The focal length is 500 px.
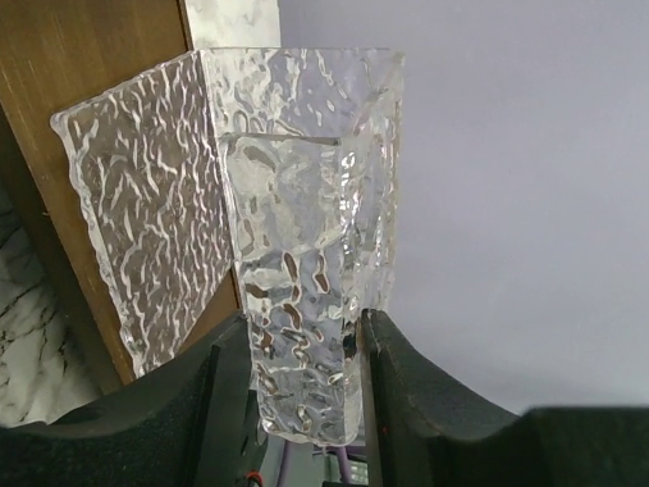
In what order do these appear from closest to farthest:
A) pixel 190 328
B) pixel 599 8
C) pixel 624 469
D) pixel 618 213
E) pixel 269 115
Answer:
pixel 624 469 < pixel 269 115 < pixel 190 328 < pixel 599 8 < pixel 618 213

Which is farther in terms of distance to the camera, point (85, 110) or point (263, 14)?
point (263, 14)

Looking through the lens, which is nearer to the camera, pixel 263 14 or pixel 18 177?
pixel 18 177

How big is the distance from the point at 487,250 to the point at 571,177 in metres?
0.104

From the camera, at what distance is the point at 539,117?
17.18 inches

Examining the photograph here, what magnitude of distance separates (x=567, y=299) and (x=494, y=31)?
10.79 inches

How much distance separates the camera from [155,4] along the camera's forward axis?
17.0cm

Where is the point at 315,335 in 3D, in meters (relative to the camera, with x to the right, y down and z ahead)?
(-0.002, 0.023, 0.128)

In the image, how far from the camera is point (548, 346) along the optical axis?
1.786 ft

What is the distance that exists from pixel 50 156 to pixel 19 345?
66 millimetres

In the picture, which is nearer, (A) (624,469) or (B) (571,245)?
(A) (624,469)

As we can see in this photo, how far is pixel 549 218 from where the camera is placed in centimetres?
47.5

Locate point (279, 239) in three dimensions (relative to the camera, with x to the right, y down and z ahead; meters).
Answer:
(-0.010, -0.001, 0.114)

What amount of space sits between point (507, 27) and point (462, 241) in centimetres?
19.9

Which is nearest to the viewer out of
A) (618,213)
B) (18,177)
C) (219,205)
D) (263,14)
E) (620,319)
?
(18,177)

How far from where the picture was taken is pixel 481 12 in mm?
407

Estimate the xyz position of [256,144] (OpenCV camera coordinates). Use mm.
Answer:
(-14, -20, 101)

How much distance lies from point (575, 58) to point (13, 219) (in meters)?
0.420

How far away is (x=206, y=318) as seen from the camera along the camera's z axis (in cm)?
22.6

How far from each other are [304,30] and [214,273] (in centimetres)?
29.3

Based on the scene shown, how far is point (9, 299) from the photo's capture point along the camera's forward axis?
151mm

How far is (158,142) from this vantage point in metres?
0.173

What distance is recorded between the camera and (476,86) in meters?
0.435
